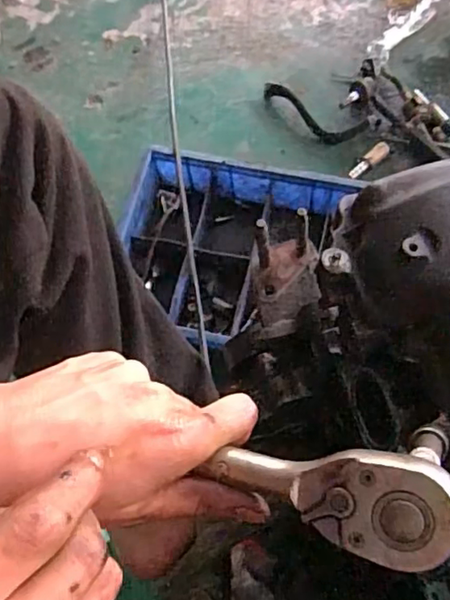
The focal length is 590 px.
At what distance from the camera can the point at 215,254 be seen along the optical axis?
1007mm

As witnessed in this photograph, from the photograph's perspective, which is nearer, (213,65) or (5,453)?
(5,453)

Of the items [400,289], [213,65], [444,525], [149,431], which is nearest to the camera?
[444,525]

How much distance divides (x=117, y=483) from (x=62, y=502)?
4.0 cm

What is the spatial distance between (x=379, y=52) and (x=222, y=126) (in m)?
0.346

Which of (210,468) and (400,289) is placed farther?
(400,289)

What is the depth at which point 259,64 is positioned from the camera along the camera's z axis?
1.250m

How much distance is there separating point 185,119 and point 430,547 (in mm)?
1122

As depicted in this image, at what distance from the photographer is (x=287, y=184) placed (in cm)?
104.2

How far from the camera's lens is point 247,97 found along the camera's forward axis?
1.218 m

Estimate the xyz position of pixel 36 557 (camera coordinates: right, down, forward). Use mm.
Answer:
(-56, 77, 172)

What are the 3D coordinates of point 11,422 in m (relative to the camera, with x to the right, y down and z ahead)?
(-0.080, 0.047, 0.224)

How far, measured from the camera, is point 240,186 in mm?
1071

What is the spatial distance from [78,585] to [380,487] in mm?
109

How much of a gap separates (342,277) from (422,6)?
1097 mm

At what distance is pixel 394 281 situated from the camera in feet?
1.236

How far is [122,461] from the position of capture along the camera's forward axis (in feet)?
0.730

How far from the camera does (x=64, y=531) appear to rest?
17.8 cm

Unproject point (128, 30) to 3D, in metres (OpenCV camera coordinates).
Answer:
(-0.195, -0.548, 1.315)

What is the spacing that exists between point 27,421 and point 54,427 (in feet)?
0.034

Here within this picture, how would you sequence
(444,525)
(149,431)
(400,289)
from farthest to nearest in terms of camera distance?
(400,289) > (149,431) > (444,525)

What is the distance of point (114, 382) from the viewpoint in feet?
0.800
